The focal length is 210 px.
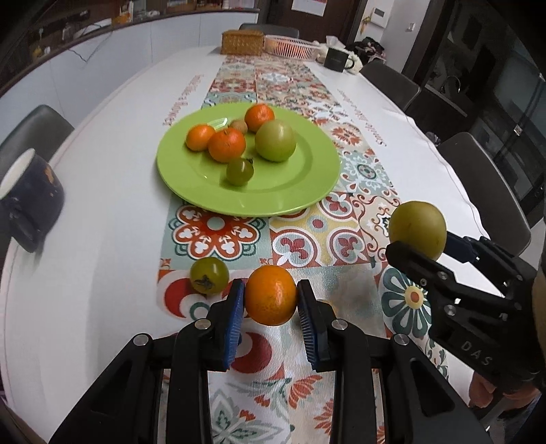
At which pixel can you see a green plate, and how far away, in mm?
[307,177], 220 mm

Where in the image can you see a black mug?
(336, 60)

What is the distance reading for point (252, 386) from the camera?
4.85 inches

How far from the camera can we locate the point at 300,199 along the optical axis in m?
0.193

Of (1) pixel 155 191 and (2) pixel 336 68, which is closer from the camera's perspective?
(1) pixel 155 191

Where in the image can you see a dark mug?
(28, 201)

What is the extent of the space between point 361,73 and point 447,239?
969 mm

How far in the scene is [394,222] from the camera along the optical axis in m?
0.134

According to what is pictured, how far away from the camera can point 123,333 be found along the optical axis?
0.124 m

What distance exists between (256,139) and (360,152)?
0.179 m

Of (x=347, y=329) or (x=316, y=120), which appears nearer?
(x=347, y=329)

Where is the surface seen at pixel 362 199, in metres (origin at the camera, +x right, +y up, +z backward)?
(0.112, 0.039, -0.236)

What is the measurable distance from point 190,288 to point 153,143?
0.210m

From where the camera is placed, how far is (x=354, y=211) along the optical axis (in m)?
0.224

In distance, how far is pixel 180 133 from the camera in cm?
22.7

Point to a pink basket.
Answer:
(289,46)

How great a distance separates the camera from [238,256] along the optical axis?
0.176 metres

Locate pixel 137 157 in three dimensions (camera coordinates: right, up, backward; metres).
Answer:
(-0.173, 0.097, -0.222)

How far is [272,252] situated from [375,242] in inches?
4.48

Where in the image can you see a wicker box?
(243, 42)

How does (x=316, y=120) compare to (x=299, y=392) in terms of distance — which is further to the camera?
(x=316, y=120)

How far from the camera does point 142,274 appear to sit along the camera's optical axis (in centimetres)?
15.3

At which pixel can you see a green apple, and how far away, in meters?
(275, 140), 0.210 meters
